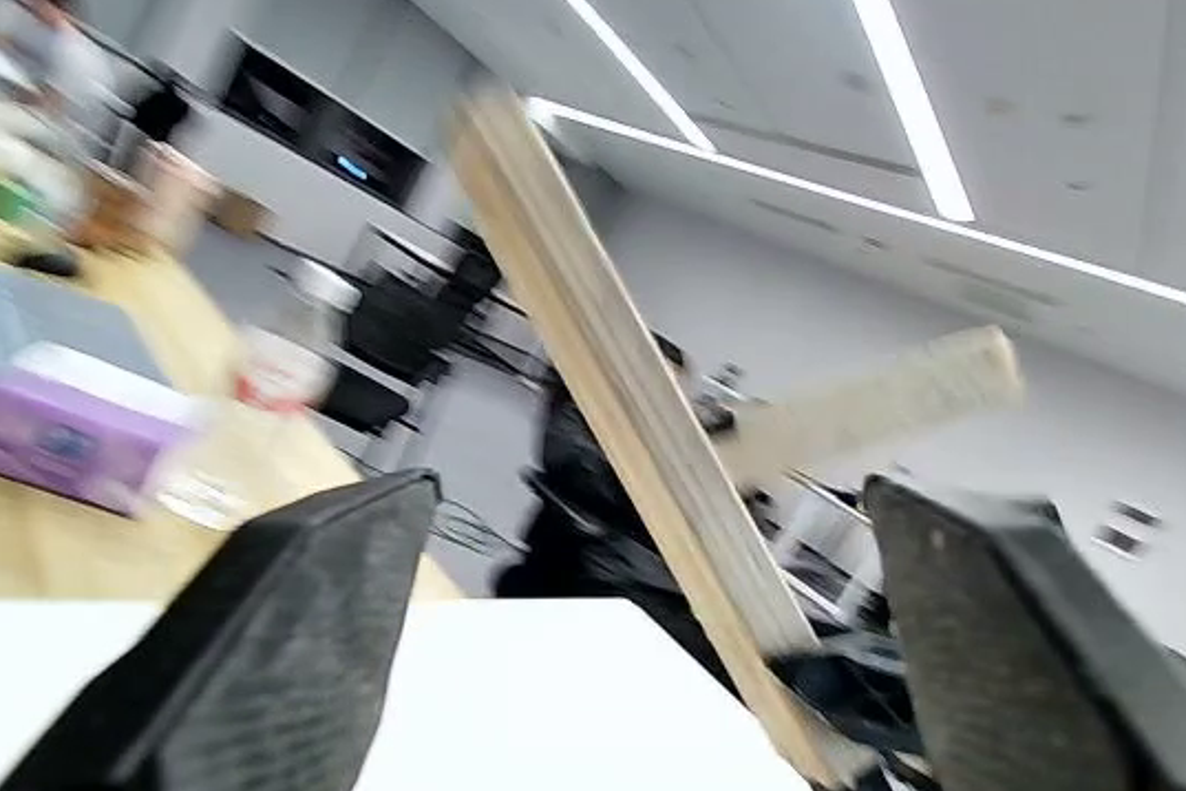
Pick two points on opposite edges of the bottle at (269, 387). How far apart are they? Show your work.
Physical size ≈ 22.6 cm
Edges: (201, 523), (328, 270)
Apparent size = √((328 - 201)² + (523 - 270)²) = 283 px
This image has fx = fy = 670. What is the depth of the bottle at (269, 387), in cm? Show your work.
Distance = focal length × physical size / apparent size = 670 × 22.6 / 283 = 53.5 cm
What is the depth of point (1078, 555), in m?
0.065
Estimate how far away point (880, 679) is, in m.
0.170
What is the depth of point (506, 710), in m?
0.499
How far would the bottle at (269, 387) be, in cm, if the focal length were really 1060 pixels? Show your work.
Distance = focal length × physical size / apparent size = 1060 × 22.6 / 283 = 84.7 cm
